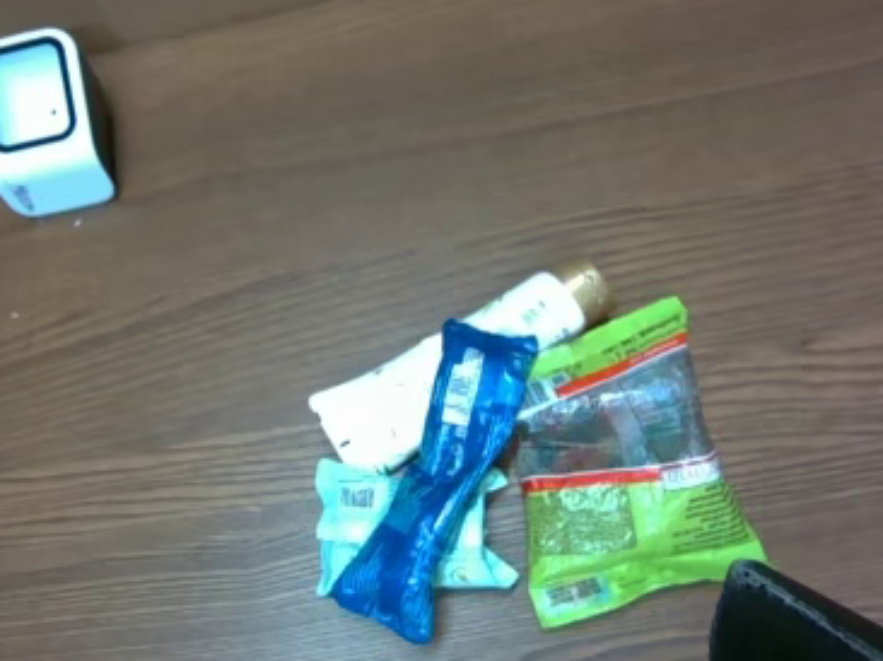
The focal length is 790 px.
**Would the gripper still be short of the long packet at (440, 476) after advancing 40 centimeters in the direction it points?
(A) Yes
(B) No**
B

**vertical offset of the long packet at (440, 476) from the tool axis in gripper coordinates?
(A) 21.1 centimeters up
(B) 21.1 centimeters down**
B

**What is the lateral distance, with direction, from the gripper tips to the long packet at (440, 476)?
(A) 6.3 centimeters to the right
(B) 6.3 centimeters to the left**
A

